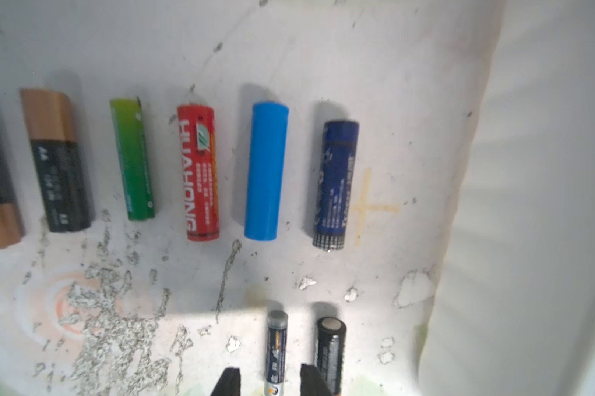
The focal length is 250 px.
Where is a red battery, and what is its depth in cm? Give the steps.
Position in the image: (195, 117)
Edges: (182, 173), (215, 171)
Apparent size = sqrt((215 - 182)**2 + (173 - 171)**2) = 33 px
Real size ~ 1.2 cm
Distance from the camera = focal length * real size / apparent size = 250 * 1.2 / 33 = 9.1 cm
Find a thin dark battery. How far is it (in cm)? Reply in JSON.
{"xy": [276, 317], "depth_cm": 11.6}
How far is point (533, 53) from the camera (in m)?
0.078
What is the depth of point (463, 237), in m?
0.101
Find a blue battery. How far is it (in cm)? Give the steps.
Position in the image: (340, 135)
Edges: (318, 183), (350, 187)
Apparent size = sqrt((350 - 318)**2 + (187 - 183)**2) = 32 px
Real size ~ 1.2 cm
Distance from the camera = focal length * real size / apparent size = 250 * 1.2 / 32 = 9.4 cm
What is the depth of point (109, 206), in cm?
10.6
